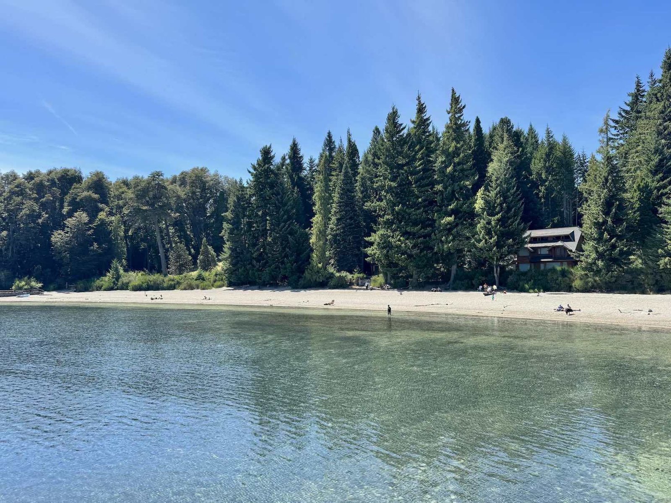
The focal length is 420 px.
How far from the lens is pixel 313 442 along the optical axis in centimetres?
1272

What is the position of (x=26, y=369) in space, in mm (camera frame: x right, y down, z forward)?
(-16915, 6442, 22828)

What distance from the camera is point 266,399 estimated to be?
17000mm

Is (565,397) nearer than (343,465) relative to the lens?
No

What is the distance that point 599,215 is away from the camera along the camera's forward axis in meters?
45.9

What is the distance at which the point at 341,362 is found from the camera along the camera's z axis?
2306 centimetres

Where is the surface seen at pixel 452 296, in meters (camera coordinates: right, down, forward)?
(13.91, 5.40, 49.47)

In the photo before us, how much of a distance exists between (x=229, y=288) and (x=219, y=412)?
53.8 meters

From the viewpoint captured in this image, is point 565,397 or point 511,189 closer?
point 565,397

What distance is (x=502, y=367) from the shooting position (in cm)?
2138

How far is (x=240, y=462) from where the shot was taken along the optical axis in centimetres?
1159

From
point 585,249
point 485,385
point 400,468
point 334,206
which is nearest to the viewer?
point 400,468

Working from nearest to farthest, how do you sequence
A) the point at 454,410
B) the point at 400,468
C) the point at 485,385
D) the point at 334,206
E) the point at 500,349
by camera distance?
the point at 400,468 → the point at 454,410 → the point at 485,385 → the point at 500,349 → the point at 334,206

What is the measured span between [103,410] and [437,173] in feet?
162

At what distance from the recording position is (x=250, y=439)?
13094mm

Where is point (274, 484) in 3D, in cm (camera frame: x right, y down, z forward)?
(-152, 577, 1031)

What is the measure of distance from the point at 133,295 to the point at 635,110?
9339cm

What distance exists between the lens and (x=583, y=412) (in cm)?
1489

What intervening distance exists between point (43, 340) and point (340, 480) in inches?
1218

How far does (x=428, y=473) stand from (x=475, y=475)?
116 centimetres

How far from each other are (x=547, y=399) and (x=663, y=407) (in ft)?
12.5

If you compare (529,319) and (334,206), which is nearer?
(529,319)

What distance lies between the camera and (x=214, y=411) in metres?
15.8
